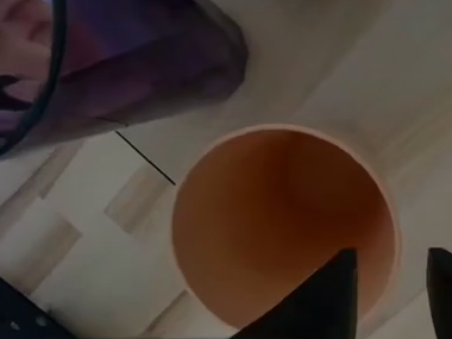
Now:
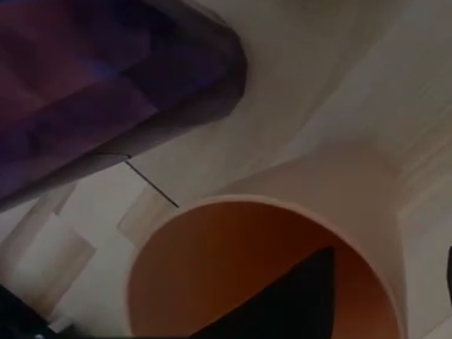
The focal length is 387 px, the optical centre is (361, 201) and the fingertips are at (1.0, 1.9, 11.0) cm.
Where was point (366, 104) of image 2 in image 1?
[353, 91]
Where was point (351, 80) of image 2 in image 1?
[340, 70]
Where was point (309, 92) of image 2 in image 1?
[303, 80]
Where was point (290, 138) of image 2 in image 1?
[285, 120]
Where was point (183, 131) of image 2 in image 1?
[186, 110]
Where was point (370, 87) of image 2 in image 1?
[356, 77]
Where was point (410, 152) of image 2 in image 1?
[389, 135]
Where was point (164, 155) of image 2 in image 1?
[162, 134]
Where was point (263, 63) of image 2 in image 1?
[262, 54]
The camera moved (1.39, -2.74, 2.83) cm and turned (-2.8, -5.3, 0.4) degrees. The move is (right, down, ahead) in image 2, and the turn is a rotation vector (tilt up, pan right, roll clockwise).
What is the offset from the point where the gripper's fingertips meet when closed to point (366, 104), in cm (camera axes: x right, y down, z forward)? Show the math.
Match in image 1: (353, 91)
Lens distortion: small
With the camera's turn undone = (353, 91) rotated by (2.8, 5.3, -0.4) degrees = (388, 70)
Shift in y = 70 − 104 = -34 px
Pixels from centre = 70 − 201 = -131 px
Depth = (focal length × move down − pixels from centre × move ahead) / shift = (387 × (-2.74) − (-131) × 2.83) / (-34) = (-1060.38 − (-370.73)) / (-34) = -689.65 / (-34) = 20.3 cm
Right of the camera = (x − centre x) × depth / focal length = (366 − 361) × 20.3 / 387 = 0.3 cm
Down from the camera = (y − centre y) × depth / focal length = (104 − 201) × 20.3 / 387 = -5.1 cm
From the fingertips = (right, down, depth) − fingertips = (0.3, -5.1, 20.3) − (1.0, 1.9, 11.0) = (-0.7, -7.0, 9.3) cm
If I closed now, would that point be between the fingertips? no
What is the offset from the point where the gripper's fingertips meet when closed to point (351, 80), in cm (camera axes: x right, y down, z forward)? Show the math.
Match in image 1: (340, 70)
Lens distortion: small
With the camera's turn undone = (340, 70) rotated by (2.8, 5.3, -0.4) degrees = (375, 49)
Shift in y = 49 − 80 = -31 px
Pixels from centre = 49 − 201 = -152 px
Depth = (focal length × move down − pixels from centre × move ahead) / shift = (387 × (-2.74) − (-152) × 2.83) / (-31) = (-1060.38 − (-430.16)) / (-31) = -630.22 / (-31) = 20.3 cm
Right of the camera = (x − centre x) × depth / focal length = (351 − 361) × 20.3 / 387 = -0.5 cm
Down from the camera = (y − centre y) × depth / focal length = (80 − 201) × 20.3 / 387 = -6.3 cm
From the fingertips = (right, down, depth) − fingertips = (-0.5, -6.3, 20.3) − (1.0, 1.9, 11.0) = (-1.5, -8.2, 9.3) cm
If I closed now, would that point be between the fingertips? no
